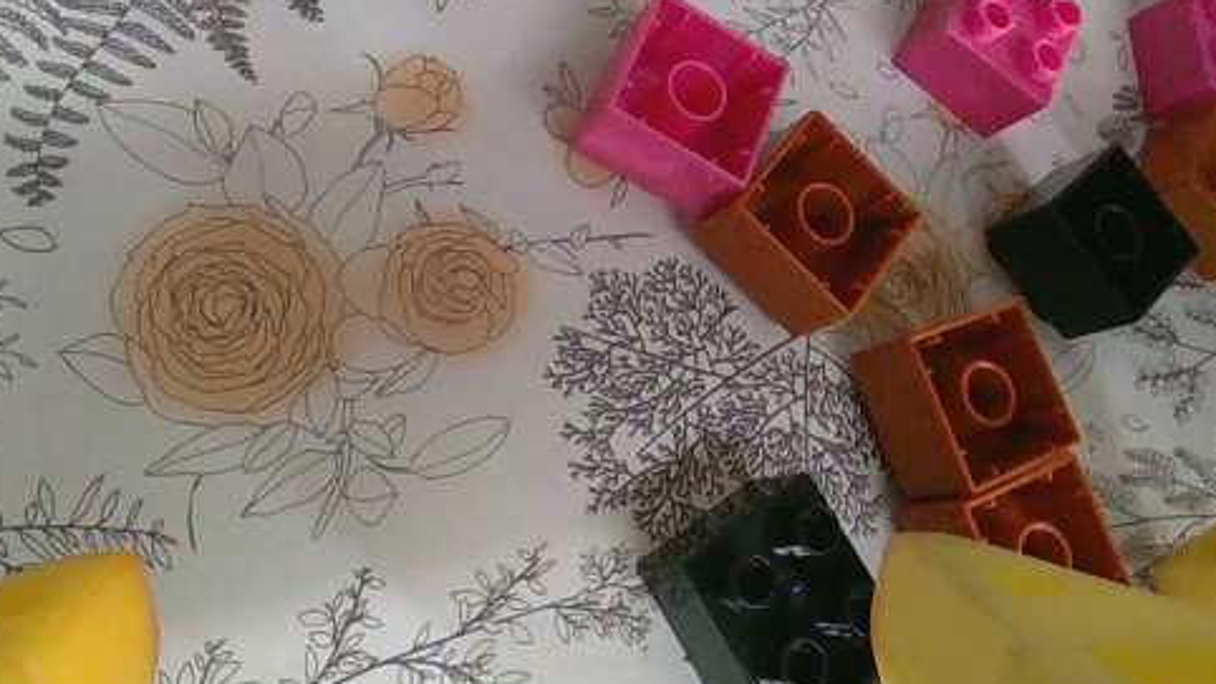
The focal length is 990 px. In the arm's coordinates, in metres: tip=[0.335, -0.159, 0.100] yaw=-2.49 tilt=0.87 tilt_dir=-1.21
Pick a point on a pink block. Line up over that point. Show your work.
Pink block: at (679, 112)
Where the gripper would land: (357, 606)
Offset right in the image ≈ 0.056 m
Offset up in the image ≈ 0.090 m
Image right, in the arm's axes = (cos(yaw), sin(yaw)) = (cos(-2.49), sin(-2.49)) = (-0.795, -0.606)
Image up, in the arm's axes = (-sin(yaw), cos(yaw)) = (0.606, -0.795)
Move = offset right × image right + offset up × image up = 0.056 × (-0.795, -0.606) + 0.090 × (0.606, -0.795) = (0.010, -0.105) m
Goal = tip + move = (0.335, -0.159) + (0.010, -0.105) = (0.345, -0.264) m
Distance to move = √(0.010² + (-0.105)²) = 0.105 m
Lined up to begin with (within 0.02 m)? 0.105 ≥ 0.02, so no
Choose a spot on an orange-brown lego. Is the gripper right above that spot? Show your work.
Orange-brown lego: at (816, 230)
Where the gripper would land: (357, 606)
Offset right in the image ≈ 0.090 m
Offset up in the image ≈ 0.071 m
Image right, in the arm's axes = (cos(yaw), sin(yaw)) = (cos(-2.49), sin(-2.49)) = (-0.795, -0.606)
Image up, in the arm's axes = (-sin(yaw), cos(yaw)) = (0.606, -0.795)
Move = offset right × image right + offset up × image up = 0.090 × (-0.795, -0.606) + 0.071 × (0.606, -0.795) = (-0.029, -0.111) m
Goal = tip + move = (0.335, -0.159) + (-0.029, -0.111) = (0.306, -0.270) m
Distance to move = √((-0.029)² + (-0.111)²) = 0.115 m
Lined up (within 0.02 m)? 0.115 ≥ 0.02, so no
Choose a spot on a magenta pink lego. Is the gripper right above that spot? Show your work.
Magenta pink lego: at (987, 44)
Where the gripper would land: (357, 606)
Offset right in the image ≈ 0.139 m
Offset up in the image ≈ 0.121 m
Image right, in the arm's axes = (cos(yaw), sin(yaw)) = (cos(-2.49), sin(-2.49)) = (-0.795, -0.606)
Image up, in the arm's axes = (-sin(yaw), cos(yaw)) = (0.606, -0.795)
Move = offset right × image right + offset up × image up = 0.139 × (-0.795, -0.606) + 0.121 × (0.606, -0.795) = (-0.037, -0.180) m
Goal = tip + move = (0.335, -0.159) + (-0.037, -0.180) = (0.298, -0.339) m
Distance to move = √((-0.037)² + (-0.180)²) = 0.184 m
Lined up (within 0.02 m)? 0.184 ≥ 0.02, so no
